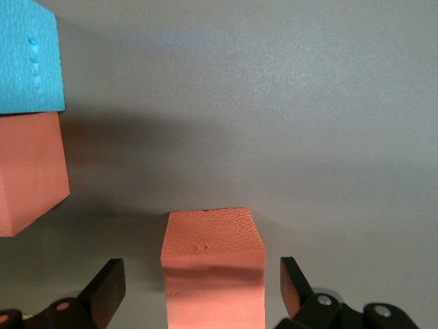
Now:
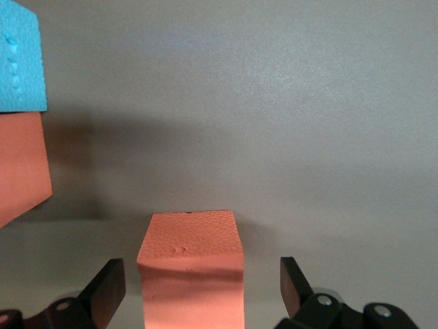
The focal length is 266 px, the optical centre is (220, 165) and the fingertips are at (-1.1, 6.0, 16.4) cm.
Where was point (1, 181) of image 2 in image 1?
[24, 181]
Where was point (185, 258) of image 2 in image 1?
[208, 256]
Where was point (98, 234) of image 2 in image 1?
[115, 232]
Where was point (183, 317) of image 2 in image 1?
[205, 313]
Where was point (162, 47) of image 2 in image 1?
[180, 46]
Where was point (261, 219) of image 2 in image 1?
[277, 216]
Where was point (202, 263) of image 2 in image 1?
[225, 261]
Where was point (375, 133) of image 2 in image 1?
[389, 131]
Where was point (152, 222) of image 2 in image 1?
[170, 220]
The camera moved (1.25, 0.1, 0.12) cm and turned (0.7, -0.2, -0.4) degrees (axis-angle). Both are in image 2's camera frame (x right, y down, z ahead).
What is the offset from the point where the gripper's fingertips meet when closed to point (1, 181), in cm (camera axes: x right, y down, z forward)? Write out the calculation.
Match in image 1: (24, 181)
Lens distortion: small
With the camera's turn undone = (24, 181) rotated by (-0.7, 0.2, 0.4) degrees = (25, 183)
Disparity in x = 25 - 1 = 24 px
Pixels from centre = 25 - 220 = -195 px
Depth = (focal length * move right - pixels from centre * move ahead) / disparity = (266 * 1.25 - (-195) * 0.12) / 24 = (332.5 - (-23.4)) / 24 = 355.9 / 24 = 14.8 cm
Right of the camera: about -12.4 cm
Down from the camera: about 0.9 cm
Offset = (right, down, depth) - fingertips = (-12.4, 0.9, 14.8) - (-1.1, 6.0, 16.4) = (-11.3, -5.1, -1.6) cm
If I closed now, would that point be between the fingertips? no
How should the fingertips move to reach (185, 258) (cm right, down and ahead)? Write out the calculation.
Match in image 1: (208, 256)
Lens distortion: small
With the camera's turn undone = (208, 256) rotated by (-0.7, 0.2, 0.4) degrees = (208, 260)
Disparity in x = 208 - 185 = 23 px
Pixels from centre = 208 - 220 = -12 px
Depth = (focal length * move right - pixels from centre * move ahead) / disparity = (266 * 1.25 - (-12) * 0.12) / 23 = (332.5 - (-1.44)) / 23 = 333.94 / 23 = 14.5 cm
Right of the camera = (x - centre x) * depth / focal length = (185 - 220) * 14.5 / 266 = -1.9 cm
Down from the camera = (y - centre y) * depth / focal length = (258 - 165) * 14.5 / 266 = 5.1 cm
Offset = (right, down, depth) - fingertips = (-1.9, 5.1, 14.5) - (-1.1, 6.0, 16.4) = (-0.8, -0.9, -1.9) cm
If I closed now, would that point be between the fingertips? maybe
